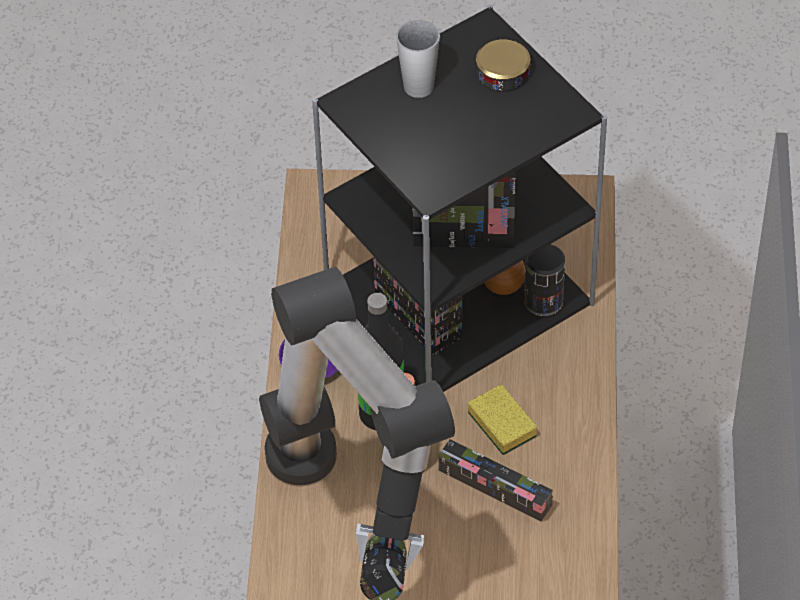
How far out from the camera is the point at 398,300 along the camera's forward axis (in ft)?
13.97

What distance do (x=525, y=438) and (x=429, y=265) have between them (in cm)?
38.8

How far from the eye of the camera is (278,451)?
4.11 m

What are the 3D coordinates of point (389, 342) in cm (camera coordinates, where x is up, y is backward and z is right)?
(-6.7, -401.7, -1.7)

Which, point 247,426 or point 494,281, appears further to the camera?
point 247,426

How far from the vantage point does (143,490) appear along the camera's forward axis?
5067 mm

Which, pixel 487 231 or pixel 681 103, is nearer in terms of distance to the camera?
pixel 487 231

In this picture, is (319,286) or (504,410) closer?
(319,286)

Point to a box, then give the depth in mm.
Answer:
(495, 480), 4056 mm

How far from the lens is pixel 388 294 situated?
4282 mm

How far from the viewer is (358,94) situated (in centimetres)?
399.2

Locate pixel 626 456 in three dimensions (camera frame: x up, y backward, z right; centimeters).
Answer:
(-31.3, -509.5, 45.4)

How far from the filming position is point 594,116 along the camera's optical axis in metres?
3.95

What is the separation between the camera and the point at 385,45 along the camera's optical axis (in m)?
5.80

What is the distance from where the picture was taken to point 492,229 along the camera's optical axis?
13.315 feet

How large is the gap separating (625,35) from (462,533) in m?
2.05

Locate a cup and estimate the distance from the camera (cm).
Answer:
[418, 56], 389.8 cm

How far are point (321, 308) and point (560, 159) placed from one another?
6.725 feet

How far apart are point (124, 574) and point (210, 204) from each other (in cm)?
94.5
